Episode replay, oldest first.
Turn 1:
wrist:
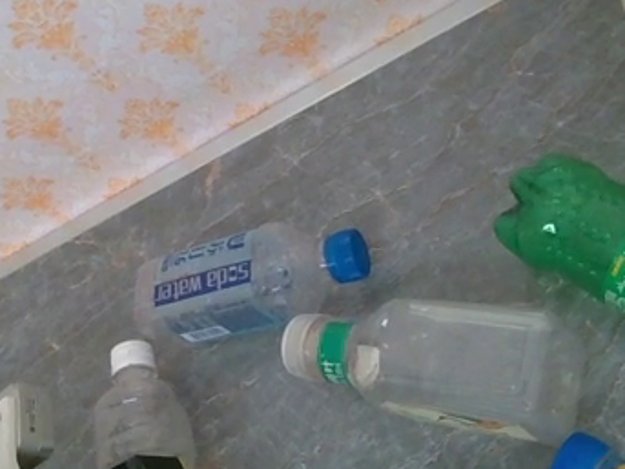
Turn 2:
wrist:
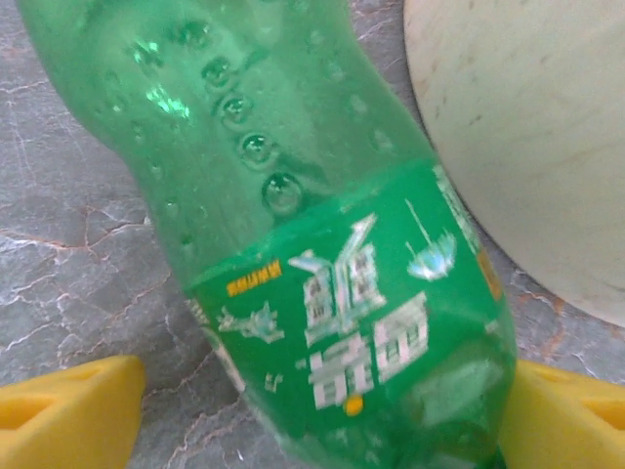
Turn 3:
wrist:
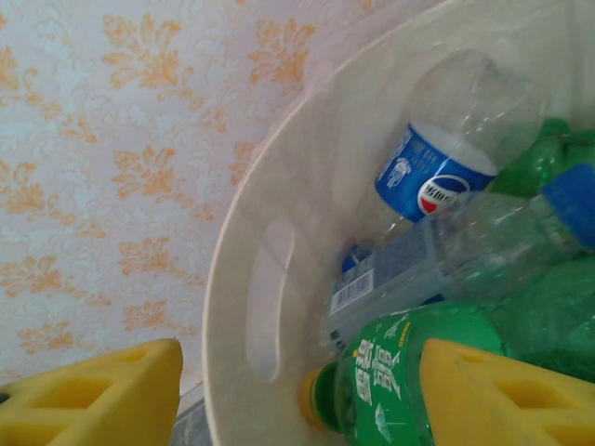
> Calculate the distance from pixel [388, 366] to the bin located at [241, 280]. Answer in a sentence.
I get 8.0 centimeters.
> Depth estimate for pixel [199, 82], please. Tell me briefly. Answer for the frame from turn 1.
Somewhere near 57.9 centimeters.
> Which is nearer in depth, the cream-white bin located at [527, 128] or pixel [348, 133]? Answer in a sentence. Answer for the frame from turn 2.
That would be pixel [348, 133].
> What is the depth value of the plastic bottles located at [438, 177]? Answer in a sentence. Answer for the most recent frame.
Its depth is about 19.4 centimeters.
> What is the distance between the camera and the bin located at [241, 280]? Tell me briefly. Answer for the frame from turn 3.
About 17.7 centimeters.
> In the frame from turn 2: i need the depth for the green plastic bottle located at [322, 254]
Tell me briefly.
Close to 6.0 centimeters.
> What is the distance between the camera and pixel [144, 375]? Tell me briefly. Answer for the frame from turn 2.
Looks like 9.6 centimeters.
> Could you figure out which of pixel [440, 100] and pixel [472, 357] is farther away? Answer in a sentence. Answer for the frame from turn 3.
Pixel [440, 100], it's more distant.
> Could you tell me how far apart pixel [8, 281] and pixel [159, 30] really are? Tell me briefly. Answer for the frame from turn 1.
Estimated: 29.3 centimeters.
